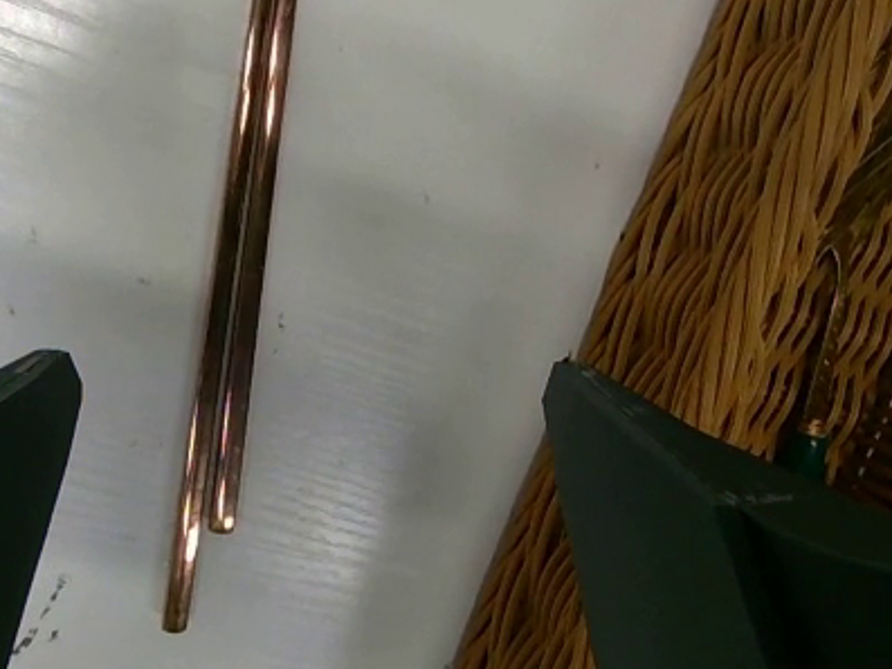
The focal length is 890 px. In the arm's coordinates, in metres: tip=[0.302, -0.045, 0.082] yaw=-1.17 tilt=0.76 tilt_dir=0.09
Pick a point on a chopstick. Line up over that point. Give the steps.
Chopstick: at (241, 245)
Where the gripper would land: (235, 297)
Offset right in the picture ~ 0.002 m
Offset up in the picture ~ 0.012 m
Picture right, in the arm's axes = (cos(yaw), sin(yaw)) = (cos(-1.17), sin(-1.17)) = (0.390, -0.921)
Picture up, in the arm's axes = (-sin(yaw), cos(yaw)) = (0.921, 0.390)
Move = offset right * picture right + offset up * picture up = 0.002 * (0.390, -0.921) + 0.012 * (0.921, 0.390) = (0.012, 0.003) m
New position = tip + move = (0.302, -0.045) + (0.012, 0.003) = (0.314, -0.042) m
Distance to move = sqrt(0.012**2 + 0.003**2) = 0.012 m
Lined up before moving (within 0.02 m)? 0.012 < 0.02, so yes
